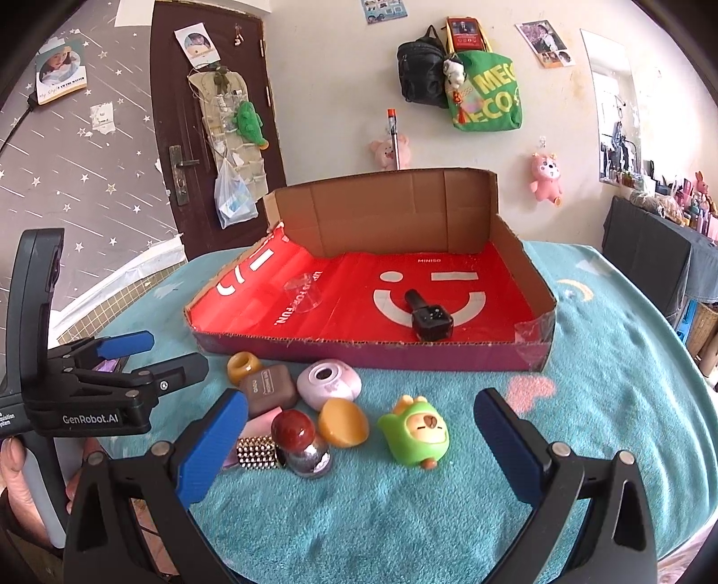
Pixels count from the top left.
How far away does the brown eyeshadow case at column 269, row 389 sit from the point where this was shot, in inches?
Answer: 8.4 inches.
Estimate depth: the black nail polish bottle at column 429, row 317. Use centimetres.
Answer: 25.6 centimetres.
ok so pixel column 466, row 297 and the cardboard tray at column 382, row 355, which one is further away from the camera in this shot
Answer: Pixel column 466, row 297.
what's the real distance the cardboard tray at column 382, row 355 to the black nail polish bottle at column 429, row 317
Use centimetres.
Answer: 6.8 centimetres.
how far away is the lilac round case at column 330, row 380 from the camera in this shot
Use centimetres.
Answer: 20.5 centimetres.
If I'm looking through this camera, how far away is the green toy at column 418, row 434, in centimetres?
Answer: 14.8 centimetres.
